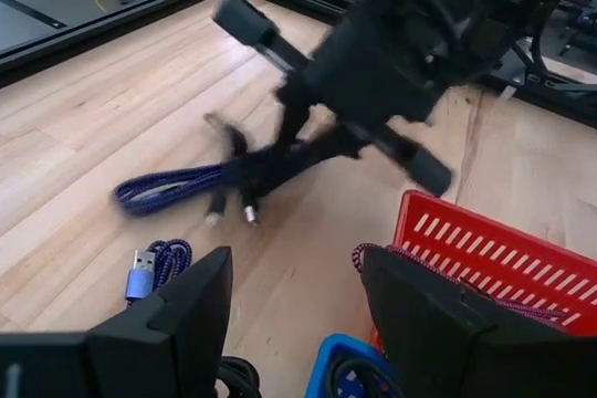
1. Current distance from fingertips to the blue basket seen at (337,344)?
~6.0 centimeters
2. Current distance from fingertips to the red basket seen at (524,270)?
~18.9 centimeters
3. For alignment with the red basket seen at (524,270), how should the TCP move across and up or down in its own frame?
15.0 centimeters to the right; 6.0 centimeters down
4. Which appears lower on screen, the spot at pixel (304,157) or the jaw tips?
the jaw tips
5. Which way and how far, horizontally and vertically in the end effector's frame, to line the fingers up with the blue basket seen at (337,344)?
1.9 centimeters to the right; 5.2 centimeters down
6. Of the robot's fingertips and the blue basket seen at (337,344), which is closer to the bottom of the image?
the blue basket seen at (337,344)
